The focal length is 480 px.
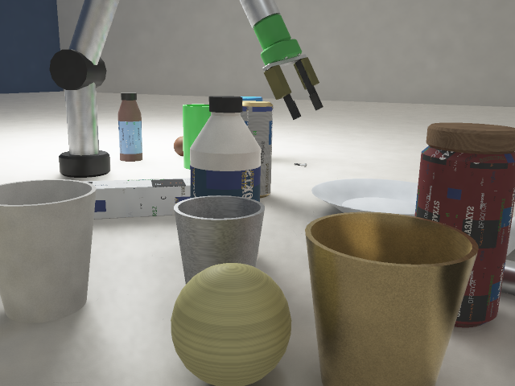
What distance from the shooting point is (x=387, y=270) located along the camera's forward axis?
217 mm

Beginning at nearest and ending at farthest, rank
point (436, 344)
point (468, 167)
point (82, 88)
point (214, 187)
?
point (436, 344)
point (468, 167)
point (214, 187)
point (82, 88)

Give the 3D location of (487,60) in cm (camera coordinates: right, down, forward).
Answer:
(149.1, -85.9, 312.7)

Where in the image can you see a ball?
[231, 325]

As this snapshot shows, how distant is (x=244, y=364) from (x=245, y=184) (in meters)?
0.202

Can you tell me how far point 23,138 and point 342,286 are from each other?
3.938ft

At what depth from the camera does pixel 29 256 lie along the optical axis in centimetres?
31.7

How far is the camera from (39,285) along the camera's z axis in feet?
1.070

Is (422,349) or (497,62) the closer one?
(422,349)

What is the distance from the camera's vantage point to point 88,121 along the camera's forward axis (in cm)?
79.3

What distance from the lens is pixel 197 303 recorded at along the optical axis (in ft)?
0.816

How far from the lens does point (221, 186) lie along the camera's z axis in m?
0.416

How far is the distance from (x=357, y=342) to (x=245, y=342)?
0.181 ft

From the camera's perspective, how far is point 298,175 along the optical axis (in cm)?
84.8

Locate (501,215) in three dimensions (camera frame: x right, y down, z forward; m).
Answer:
(0.161, 0.015, 0.318)

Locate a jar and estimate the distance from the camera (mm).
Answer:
(471, 203), 315 mm

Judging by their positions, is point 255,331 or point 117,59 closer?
point 255,331

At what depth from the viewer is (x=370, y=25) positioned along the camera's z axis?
3282 millimetres

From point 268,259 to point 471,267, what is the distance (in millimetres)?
248
